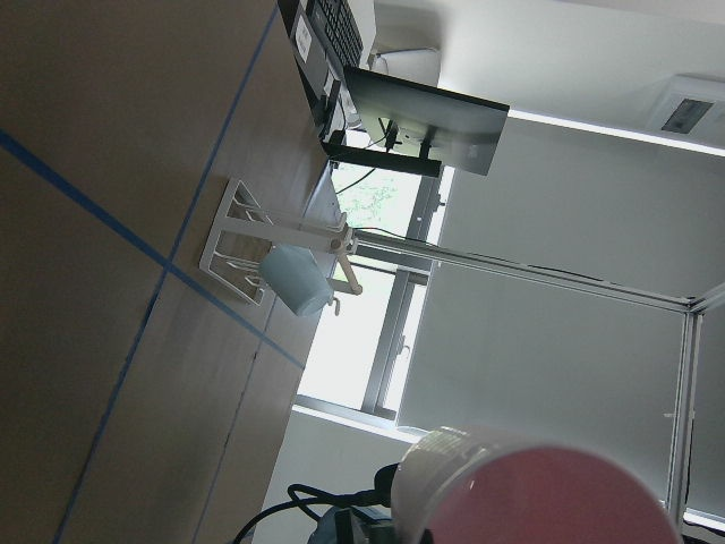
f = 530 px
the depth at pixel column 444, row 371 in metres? Roughly 2.56 m.
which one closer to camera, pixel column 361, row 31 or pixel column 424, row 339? Pixel column 361, row 31.
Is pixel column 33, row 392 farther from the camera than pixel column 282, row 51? No.
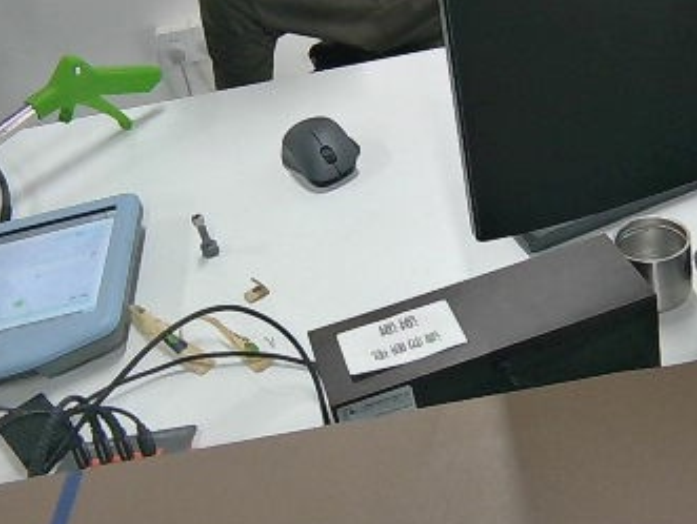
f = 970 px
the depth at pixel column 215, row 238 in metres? Roughly 0.93 m.
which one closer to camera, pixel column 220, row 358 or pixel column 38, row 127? Pixel column 220, row 358.
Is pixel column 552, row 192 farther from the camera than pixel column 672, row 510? Yes.
